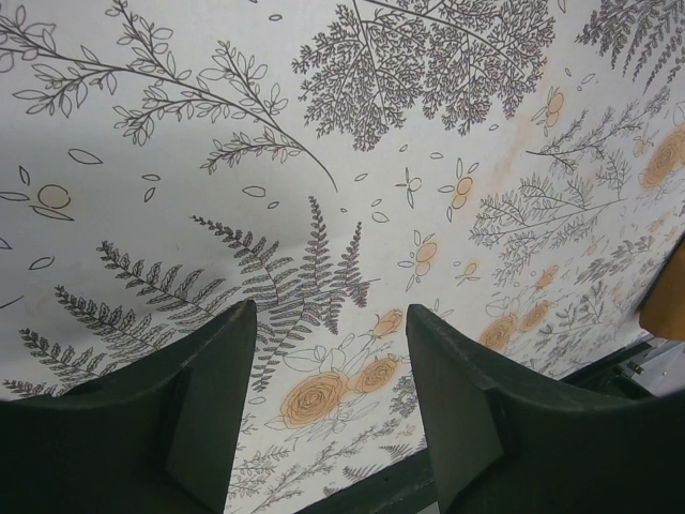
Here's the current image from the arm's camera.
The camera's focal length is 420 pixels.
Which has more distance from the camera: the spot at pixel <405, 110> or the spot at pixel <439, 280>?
spot at pixel <439, 280>
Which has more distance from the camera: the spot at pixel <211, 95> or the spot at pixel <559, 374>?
spot at pixel <559, 374>
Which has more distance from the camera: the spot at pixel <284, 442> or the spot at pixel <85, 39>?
spot at pixel <284, 442>
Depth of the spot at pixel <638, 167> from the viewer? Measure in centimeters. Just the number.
27.7
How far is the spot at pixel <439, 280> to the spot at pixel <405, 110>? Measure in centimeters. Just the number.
10.1
